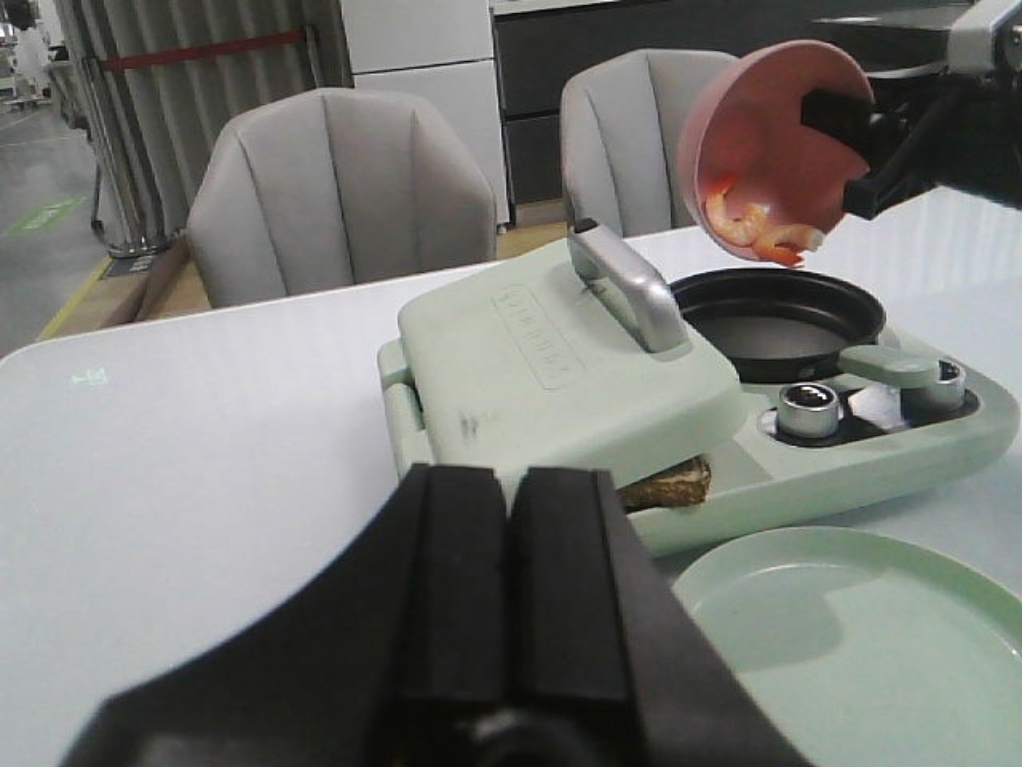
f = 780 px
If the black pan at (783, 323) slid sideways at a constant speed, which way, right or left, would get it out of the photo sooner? Right.
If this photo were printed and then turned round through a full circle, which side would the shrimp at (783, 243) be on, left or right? Right.
